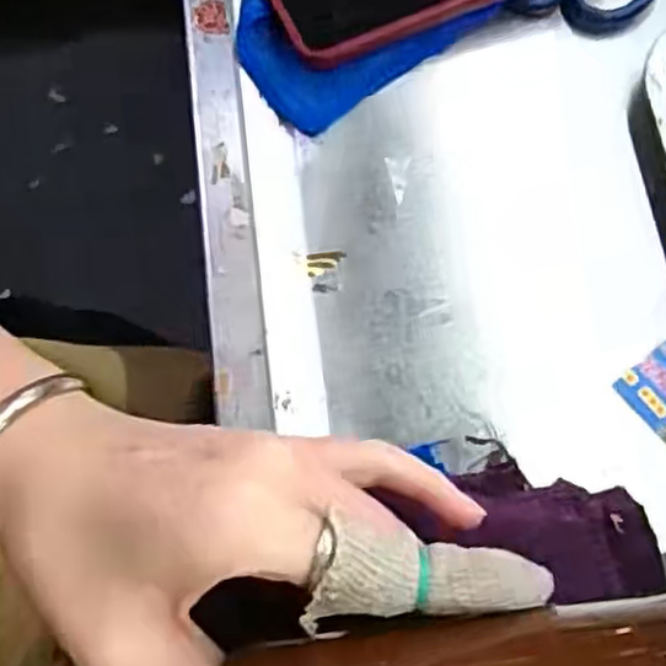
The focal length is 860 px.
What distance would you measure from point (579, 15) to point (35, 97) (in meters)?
0.982

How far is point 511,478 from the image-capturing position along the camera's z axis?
34.2cm

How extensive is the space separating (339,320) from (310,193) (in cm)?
6.1

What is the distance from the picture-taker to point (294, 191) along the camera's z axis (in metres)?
0.382

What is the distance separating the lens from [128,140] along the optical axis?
1.212m

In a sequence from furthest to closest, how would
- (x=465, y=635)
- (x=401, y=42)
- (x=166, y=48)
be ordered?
(x=166, y=48) > (x=401, y=42) > (x=465, y=635)

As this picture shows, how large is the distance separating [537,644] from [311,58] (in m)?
0.266

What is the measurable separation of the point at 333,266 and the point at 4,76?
99.7 cm

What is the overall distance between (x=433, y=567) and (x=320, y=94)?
0.231m

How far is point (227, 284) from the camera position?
362mm

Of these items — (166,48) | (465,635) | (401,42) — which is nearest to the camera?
(465,635)

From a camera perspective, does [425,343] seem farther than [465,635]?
Yes

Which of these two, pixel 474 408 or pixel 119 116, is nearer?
pixel 474 408

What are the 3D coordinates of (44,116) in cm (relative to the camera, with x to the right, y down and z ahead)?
(-41.0, -31.1, 121.3)

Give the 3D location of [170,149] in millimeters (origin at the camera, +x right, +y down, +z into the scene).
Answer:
(-232, -264, 1210)

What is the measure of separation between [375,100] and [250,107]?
0.192ft

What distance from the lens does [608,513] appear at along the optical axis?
0.327 m

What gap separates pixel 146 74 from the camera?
46.31 inches

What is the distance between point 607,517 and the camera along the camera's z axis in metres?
0.326

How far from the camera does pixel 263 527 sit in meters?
0.236

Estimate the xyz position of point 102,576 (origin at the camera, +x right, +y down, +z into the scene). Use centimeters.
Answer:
(-6.5, 6.9, 25.1)

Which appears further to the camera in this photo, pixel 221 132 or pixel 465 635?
pixel 221 132

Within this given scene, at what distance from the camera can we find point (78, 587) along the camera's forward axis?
0.253 metres
